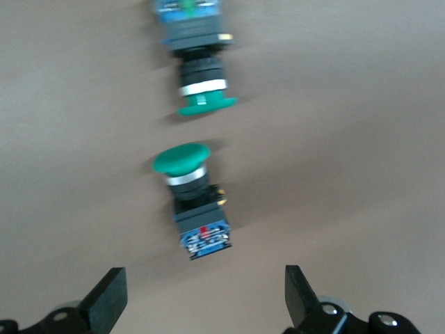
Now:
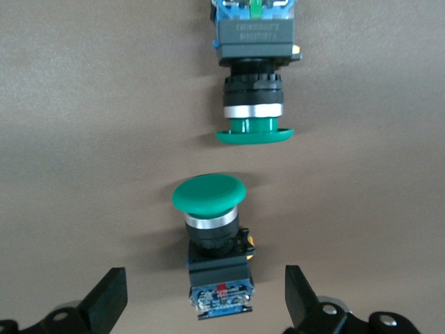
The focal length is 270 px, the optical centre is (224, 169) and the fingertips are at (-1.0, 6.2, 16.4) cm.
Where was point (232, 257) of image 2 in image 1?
[207, 204]
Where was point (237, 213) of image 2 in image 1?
[206, 171]
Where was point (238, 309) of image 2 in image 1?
[221, 246]
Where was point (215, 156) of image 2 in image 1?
[182, 130]
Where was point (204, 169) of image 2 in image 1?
[175, 141]
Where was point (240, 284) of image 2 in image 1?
[217, 225]
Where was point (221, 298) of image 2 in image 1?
[205, 238]
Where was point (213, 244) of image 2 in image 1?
[190, 195]
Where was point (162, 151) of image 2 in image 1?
[139, 133]
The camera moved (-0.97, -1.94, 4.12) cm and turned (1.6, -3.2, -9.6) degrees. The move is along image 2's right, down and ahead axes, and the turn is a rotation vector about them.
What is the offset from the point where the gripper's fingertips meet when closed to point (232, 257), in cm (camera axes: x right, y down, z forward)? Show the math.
Match in image 1: (207, 204)
Lens distortion: small
Corrected for the turn = (207, 204) rotated by (-1.6, 3.2, 9.6) degrees = (216, 209)
Shift in y = 209 - 257 = -48 px
Pixels from centre = 209 - 169 = 40 px
Depth = (focal length * move down - pixels from centre * move ahead) / shift = (270 * (-1.94) - 40 * 4.12) / (-48) = (-523.8 - 164.8) / (-48) = -688.6 / (-48) = 14.3 cm
Right of the camera = (x - centre x) * depth / focal length = (232 - 224) * 14.3 / 270 = 0.4 cm
Down from the camera = (y - centre y) * depth / focal length = (257 - 169) * 14.3 / 270 = 4.7 cm
Offset = (right, down, depth) - fingertips = (0.4, 4.7, 14.3) - (-1.0, 6.2, 16.4) = (1.4, -1.5, -2.1) cm
Is that point where the fingertips would close? maybe
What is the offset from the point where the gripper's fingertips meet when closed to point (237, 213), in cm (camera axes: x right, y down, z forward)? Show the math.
Match in image 1: (206, 171)
Lens distortion: small
Corrected for the turn = (206, 171) rotated by (-1.6, 3.2, 9.6) degrees = (220, 177)
Shift in y = 177 - 213 = -36 px
Pixels from centre = 177 - 169 = 8 px
Depth = (focal length * move down - pixels from centre * move ahead) / shift = (270 * (-1.94) - 8 * 4.12) / (-36) = (-523.8 - 32.96) / (-36) = -556.76 / (-36) = 15.5 cm
Right of the camera = (x - centre x) * depth / focal length = (237 - 224) * 15.5 / 270 = 0.7 cm
Down from the camera = (y - centre y) * depth / focal length = (213 - 169) * 15.5 / 270 = 2.5 cm
Offset = (right, down, depth) - fingertips = (0.7, 2.5, 15.5) - (-1.0, 6.2, 16.4) = (1.7, -3.7, -0.9) cm
Is that point where the fingertips would close? no
